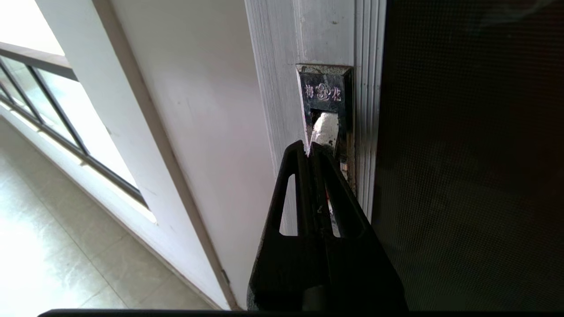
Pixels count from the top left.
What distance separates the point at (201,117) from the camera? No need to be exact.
62cm
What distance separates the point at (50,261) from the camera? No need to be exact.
190cm
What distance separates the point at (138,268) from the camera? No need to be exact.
176cm
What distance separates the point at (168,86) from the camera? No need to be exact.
65cm
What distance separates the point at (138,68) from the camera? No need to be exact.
69cm
